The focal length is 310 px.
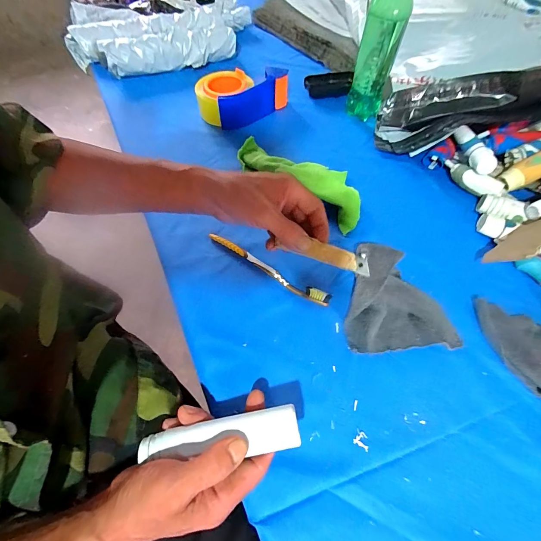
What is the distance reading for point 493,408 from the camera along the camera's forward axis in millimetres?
321

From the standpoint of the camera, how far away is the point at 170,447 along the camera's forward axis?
0.265m

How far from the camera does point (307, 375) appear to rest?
336 mm

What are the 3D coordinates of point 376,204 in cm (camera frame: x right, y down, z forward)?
(16.6, -10.3, 48.4)

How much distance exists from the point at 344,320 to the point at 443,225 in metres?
0.227

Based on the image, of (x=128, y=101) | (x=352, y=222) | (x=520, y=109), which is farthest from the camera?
(x=128, y=101)

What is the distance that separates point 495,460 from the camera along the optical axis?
29.6cm

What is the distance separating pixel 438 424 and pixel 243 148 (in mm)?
452

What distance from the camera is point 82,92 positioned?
1.798 m

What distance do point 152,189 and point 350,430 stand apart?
0.324m

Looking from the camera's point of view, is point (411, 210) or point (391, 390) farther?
point (411, 210)

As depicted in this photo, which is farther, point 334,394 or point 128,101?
point 128,101

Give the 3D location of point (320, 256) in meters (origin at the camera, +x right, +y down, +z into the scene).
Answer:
(0.055, -0.015, 0.337)

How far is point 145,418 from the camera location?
0.331 m

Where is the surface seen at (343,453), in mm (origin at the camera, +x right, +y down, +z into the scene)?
(71, 177, 299)

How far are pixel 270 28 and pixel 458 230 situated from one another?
660mm

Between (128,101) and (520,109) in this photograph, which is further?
(128,101)

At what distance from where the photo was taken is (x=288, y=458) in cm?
29.7

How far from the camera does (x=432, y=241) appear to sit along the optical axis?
445mm

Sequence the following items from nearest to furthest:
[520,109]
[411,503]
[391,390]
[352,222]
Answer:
[411,503]
[391,390]
[352,222]
[520,109]

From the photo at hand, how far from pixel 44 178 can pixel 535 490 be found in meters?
0.557

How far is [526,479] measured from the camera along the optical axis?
28.8 cm

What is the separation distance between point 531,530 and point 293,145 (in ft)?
1.847
